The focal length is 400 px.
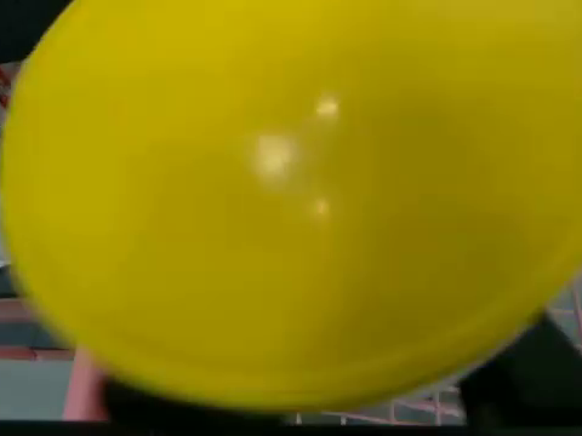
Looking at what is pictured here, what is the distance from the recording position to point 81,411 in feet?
0.467

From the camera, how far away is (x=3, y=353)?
3.489 ft

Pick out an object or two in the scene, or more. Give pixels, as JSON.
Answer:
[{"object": "yellow lid", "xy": [314, 194]}]

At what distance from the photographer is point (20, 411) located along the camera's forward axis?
42.23 inches

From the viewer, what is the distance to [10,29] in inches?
18.86
